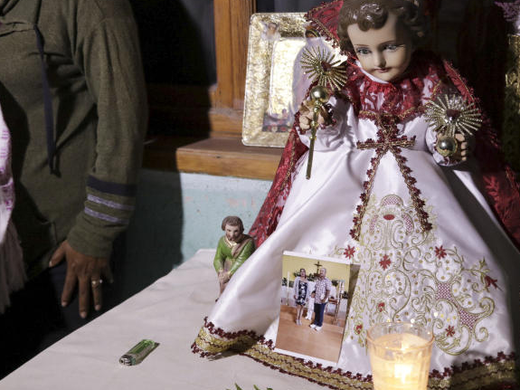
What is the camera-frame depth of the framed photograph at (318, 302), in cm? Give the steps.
Opposite edges: (321, 256), (302, 357)
Real size parallel to the image plane: about 15.8 cm
Apparent size = sqrt((321 - 302)^2 + (357 - 256)^2) = 103 px
Focal length: about 700 px
Depth = focal length * real size / apparent size = 700 * 15.8 / 103 = 107.4 cm
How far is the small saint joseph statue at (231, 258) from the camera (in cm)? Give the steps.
Opposite edges: (238, 216), (221, 292)
Real size parallel to the image plane: about 13.6 cm
Apparent size = sqrt((238 - 221)^2 + (292 - 216)^2) = 78 px
Depth = focal length * real size / apparent size = 700 * 13.6 / 78 = 122.1 cm
